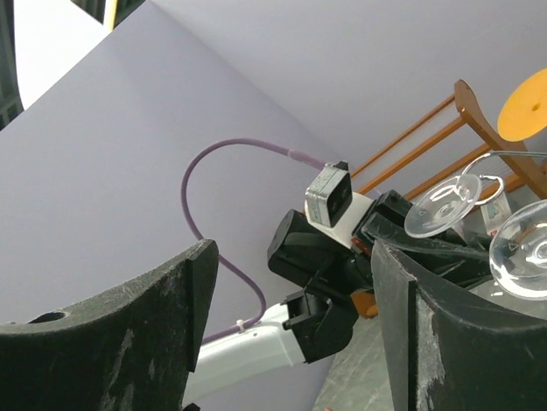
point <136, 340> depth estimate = 0.088 meters
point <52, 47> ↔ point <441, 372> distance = 1.385 meters
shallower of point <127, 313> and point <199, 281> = Point <127, 313>
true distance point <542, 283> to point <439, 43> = 0.579 meters
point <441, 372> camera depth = 0.073 meters
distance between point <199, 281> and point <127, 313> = 0.053 meters
